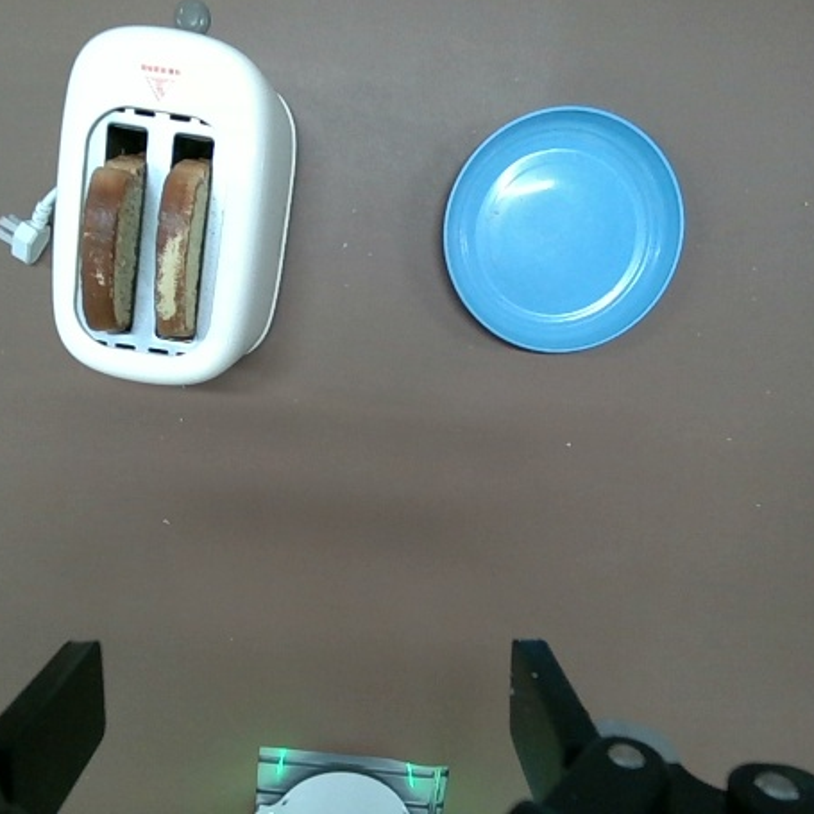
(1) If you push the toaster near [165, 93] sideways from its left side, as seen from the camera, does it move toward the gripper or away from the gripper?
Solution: Toward the gripper
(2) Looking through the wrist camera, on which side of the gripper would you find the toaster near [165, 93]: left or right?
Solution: Left
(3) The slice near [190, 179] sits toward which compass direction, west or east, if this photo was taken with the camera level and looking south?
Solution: East
